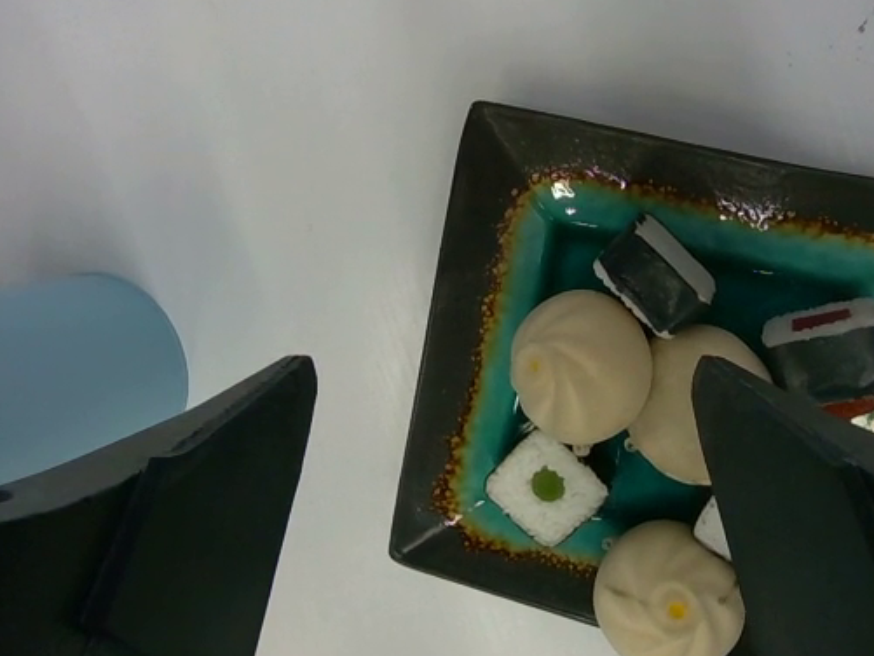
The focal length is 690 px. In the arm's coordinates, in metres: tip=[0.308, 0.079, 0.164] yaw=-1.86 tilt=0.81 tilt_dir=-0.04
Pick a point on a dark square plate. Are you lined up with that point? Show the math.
Dark square plate: at (468, 295)
Where the gripper would land if lowered straight down: (576, 311)
Offset right in the picture ≈ -0.051 m
Offset up in the picture ≈ 0.002 m
Picture right, in the arm's axes = (cos(yaw), sin(yaw)) = (cos(-1.86), sin(-1.86)) = (-0.285, -0.958)
Picture up, in the arm's axes = (-sin(yaw), cos(yaw)) = (0.958, -0.285)
Move = offset right × picture right + offset up × picture up = -0.051 × (-0.285, -0.958) + 0.002 × (0.958, -0.285) = (0.016, 0.048) m
Target = tip + move = (0.308, 0.079) + (0.016, 0.048) = (0.324, 0.127) m
Length of the move = √(0.016² + 0.048²) = 0.051 m
Lined up (within 0.02 m)? 0.051 ≥ 0.02, so no
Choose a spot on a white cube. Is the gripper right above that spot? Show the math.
White cube: at (546, 487)
Where the gripper would land if lowered straight down: (576, 311)
Offset right in the picture ≈ -0.016 m
Offset up in the picture ≈ -0.077 m
Picture right, in the arm's axes = (cos(yaw), sin(yaw)) = (cos(-1.86), sin(-1.86)) = (-0.285, -0.958)
Picture up, in the arm's axes = (-sin(yaw), cos(yaw)) = (0.958, -0.285)
Move = offset right × picture right + offset up × picture up = -0.016 × (-0.285, -0.958) + (-0.077) × (0.958, -0.285) = (-0.069, 0.037) m
Target = tip + move = (0.308, 0.079) + (-0.069, 0.037) = (0.239, 0.116) m
Length of the move = √((-0.069)² + 0.037²) = 0.078 m
Lined up (within 0.02 m)? 0.078 ≥ 0.02, so no
